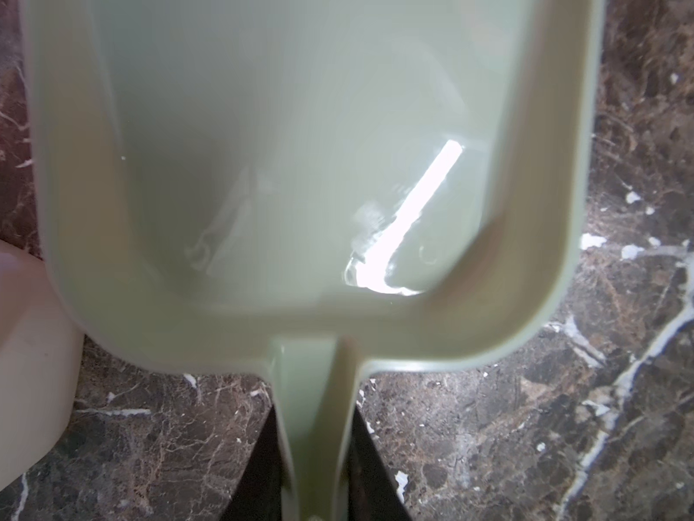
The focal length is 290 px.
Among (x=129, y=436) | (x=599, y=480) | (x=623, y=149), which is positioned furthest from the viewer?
(x=129, y=436)

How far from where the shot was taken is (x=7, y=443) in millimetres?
187

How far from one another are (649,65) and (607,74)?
0.017 m

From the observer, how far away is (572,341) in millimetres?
190

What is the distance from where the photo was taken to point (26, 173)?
0.222 m

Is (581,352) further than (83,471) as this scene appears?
No

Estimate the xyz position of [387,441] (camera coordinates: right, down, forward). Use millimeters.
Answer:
(27, 119, 214)

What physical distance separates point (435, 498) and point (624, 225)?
0.648 ft

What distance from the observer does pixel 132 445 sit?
0.247 metres

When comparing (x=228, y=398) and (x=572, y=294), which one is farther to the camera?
(x=228, y=398)

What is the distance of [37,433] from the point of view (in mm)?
216

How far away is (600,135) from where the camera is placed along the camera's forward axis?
17.3cm

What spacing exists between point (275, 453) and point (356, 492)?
2.1 centimetres

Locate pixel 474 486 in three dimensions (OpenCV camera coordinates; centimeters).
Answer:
(8.4, 14.0, 21.0)

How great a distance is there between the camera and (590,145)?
17.4cm

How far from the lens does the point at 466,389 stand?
20.1 centimetres
